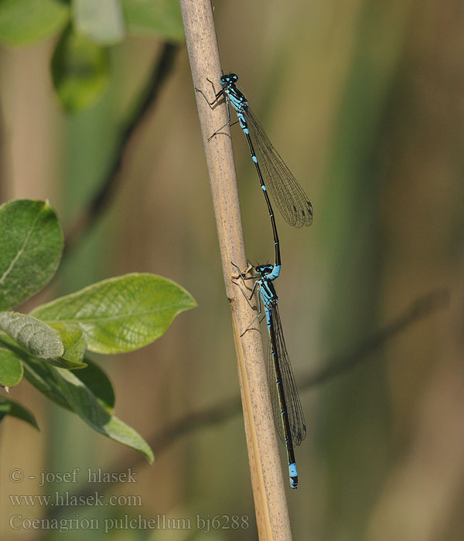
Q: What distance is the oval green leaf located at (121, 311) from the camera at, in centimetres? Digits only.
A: 12.6
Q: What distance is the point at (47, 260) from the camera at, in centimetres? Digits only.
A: 12.4
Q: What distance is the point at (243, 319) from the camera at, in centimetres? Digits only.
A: 11.9
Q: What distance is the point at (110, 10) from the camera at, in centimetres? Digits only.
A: 14.1
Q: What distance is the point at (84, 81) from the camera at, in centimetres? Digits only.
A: 15.7
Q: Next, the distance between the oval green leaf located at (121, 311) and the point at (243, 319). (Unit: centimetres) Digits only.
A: 2.0
